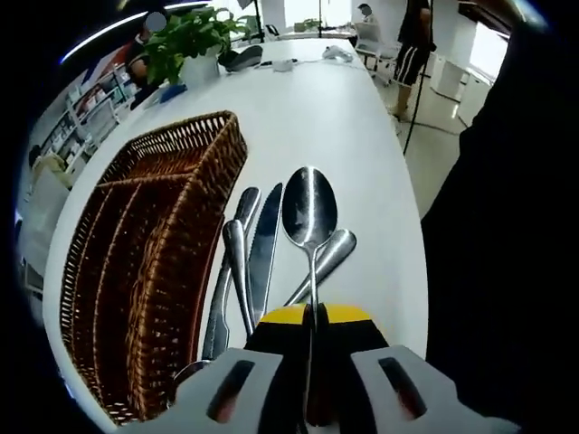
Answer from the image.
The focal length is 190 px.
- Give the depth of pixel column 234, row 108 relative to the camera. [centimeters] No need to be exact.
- Approx. 28 cm
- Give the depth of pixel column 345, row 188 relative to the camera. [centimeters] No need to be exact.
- Approx. 17 cm
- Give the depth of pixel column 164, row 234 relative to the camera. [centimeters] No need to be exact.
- Approx. 10 cm
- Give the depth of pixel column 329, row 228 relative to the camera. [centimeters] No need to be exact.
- Approx. 15 cm
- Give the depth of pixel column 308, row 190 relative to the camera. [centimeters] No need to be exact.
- Approx. 15 cm
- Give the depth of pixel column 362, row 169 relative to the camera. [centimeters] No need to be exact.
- Approx. 18 cm
